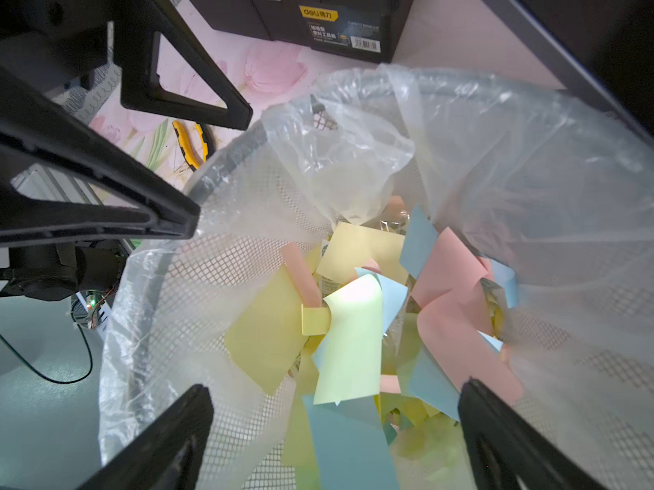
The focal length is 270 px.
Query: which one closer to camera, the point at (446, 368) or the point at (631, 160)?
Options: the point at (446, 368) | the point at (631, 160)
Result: the point at (631, 160)
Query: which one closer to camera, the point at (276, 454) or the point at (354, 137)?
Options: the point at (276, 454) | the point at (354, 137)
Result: the point at (354, 137)
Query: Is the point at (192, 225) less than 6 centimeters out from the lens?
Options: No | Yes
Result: No
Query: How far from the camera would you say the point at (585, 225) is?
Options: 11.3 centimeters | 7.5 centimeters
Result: 11.3 centimeters
